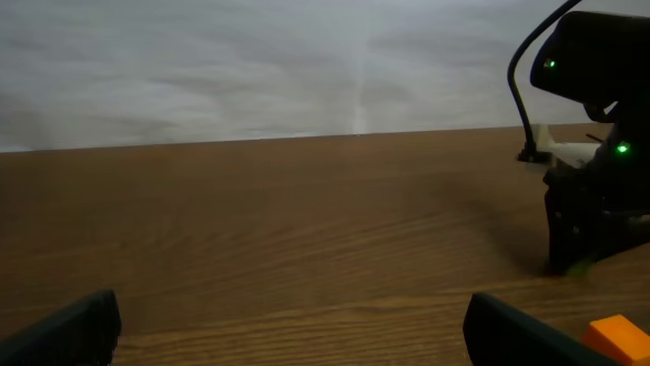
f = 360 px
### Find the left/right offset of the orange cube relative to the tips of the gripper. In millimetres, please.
right: 188 millimetres

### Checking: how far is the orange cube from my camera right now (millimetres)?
approx. 208 millimetres

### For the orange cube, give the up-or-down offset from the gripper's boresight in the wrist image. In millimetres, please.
down: 98 millimetres

